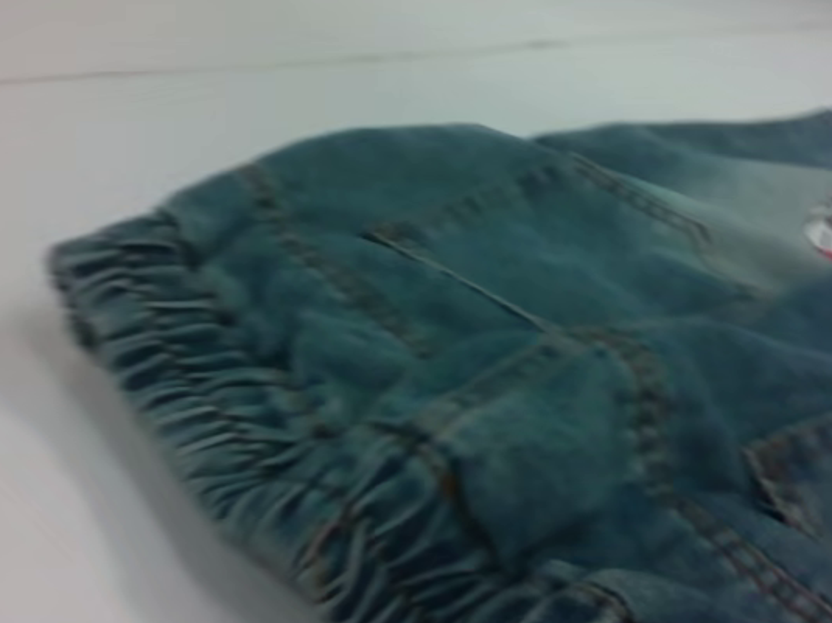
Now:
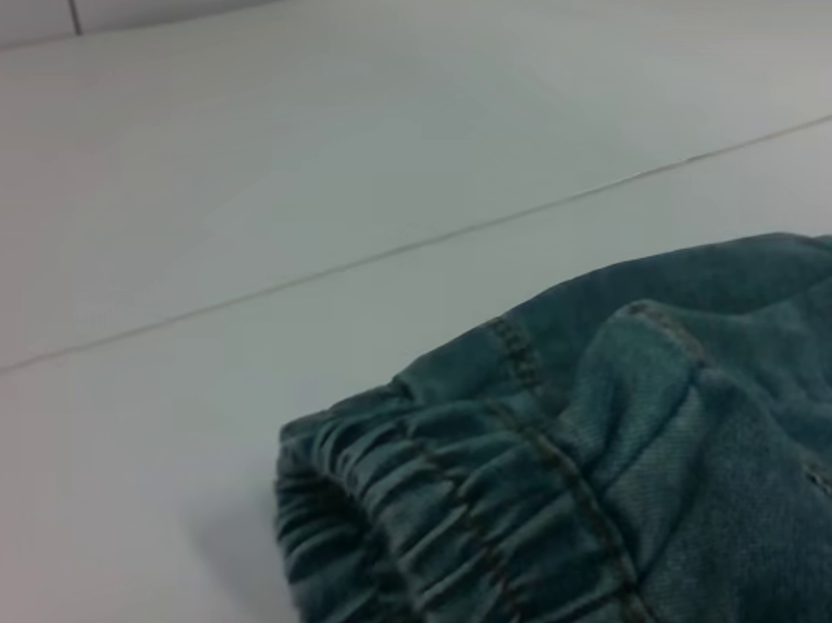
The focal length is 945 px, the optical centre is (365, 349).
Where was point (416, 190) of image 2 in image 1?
[157, 23]
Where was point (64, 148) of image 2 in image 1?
out of view
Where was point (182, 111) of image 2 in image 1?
out of view
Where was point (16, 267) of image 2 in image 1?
out of view
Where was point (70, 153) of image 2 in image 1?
out of view
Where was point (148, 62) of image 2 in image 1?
out of view
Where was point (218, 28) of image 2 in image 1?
out of view
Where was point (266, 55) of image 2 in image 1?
out of view
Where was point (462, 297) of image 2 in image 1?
[182, 117]
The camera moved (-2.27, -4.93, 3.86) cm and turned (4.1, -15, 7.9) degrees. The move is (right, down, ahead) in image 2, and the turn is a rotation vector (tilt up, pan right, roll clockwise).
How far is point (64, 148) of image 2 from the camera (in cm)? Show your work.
In image 1: out of view, so can't triangulate
Depth by eye ≈ 65.8 cm
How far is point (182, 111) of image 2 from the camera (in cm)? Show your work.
In image 1: out of view, so can't triangulate
Depth by eye ≈ 70.1 cm
